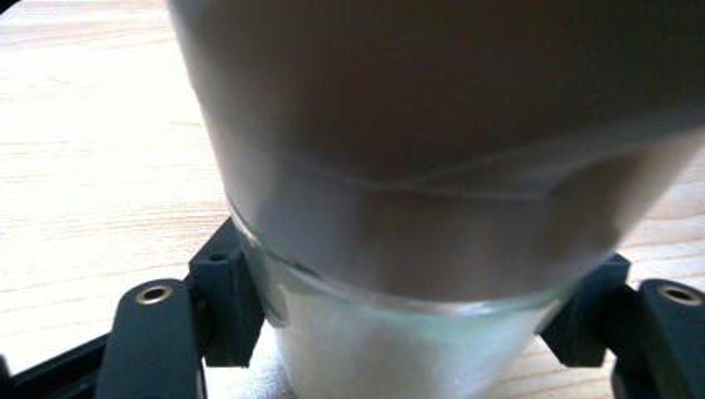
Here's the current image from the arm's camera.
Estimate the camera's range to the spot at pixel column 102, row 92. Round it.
Around 29 cm
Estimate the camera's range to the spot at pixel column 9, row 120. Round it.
Around 26 cm
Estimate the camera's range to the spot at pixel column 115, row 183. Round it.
Around 22 cm
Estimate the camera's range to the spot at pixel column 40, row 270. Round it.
Around 17 cm
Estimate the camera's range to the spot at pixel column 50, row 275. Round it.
Around 17 cm
